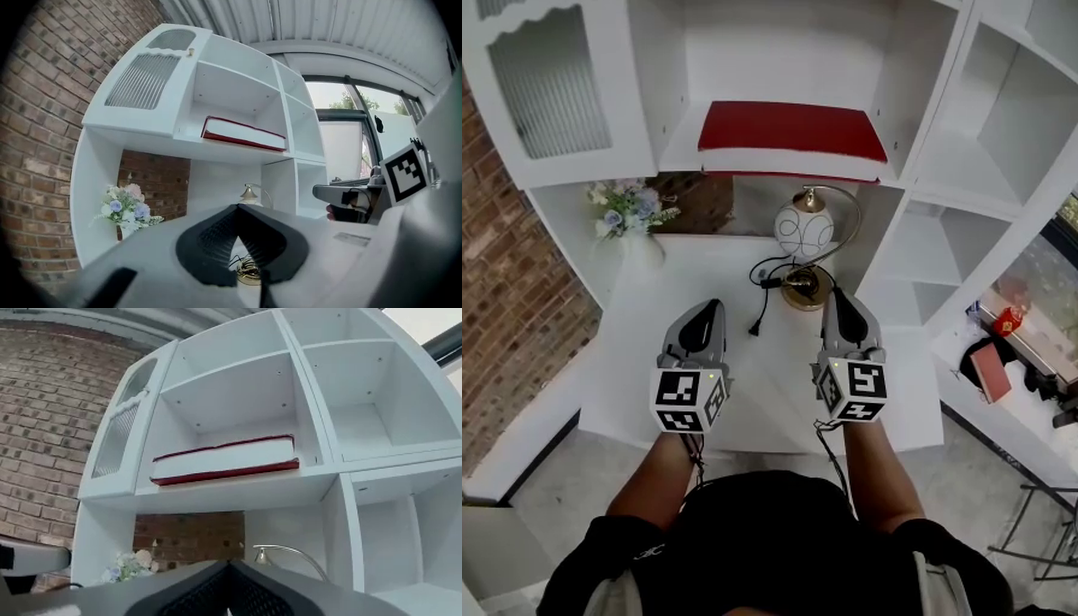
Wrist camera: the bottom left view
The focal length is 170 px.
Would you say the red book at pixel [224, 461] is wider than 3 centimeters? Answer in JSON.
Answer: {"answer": true}
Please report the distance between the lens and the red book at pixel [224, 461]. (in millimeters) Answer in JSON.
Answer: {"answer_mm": 277}
